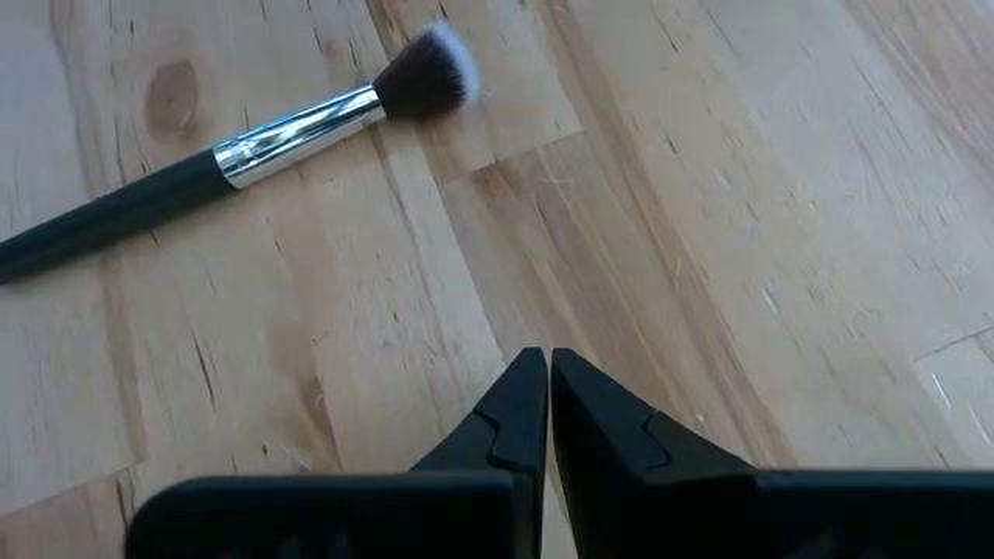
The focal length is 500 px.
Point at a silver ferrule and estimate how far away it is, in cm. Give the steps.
Location: (260, 152)
Edge pixels: (220, 170), (377, 97)
Apparent span = sqrt((377 - 220)^2 + (170 - 97)^2) = 173 px
Physical span ≈ 4.5 cm
Depth = focal length * physical span / apparent span = 500 * 4.5 / 173 = 13.0 cm
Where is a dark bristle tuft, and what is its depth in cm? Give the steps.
Location: (426, 84)
Edge pixels: (410, 45), (440, 112)
Apparent span = sqrt((440 - 410)^2 + (112 - 45)^2) = 73 px
Physical span ≈ 1.9 cm
Depth = focal length * physical span / apparent span = 500 * 1.9 / 73 = 13.0 cm
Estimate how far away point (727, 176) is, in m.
0.132
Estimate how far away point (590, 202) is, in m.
0.132
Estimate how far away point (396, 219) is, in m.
0.133
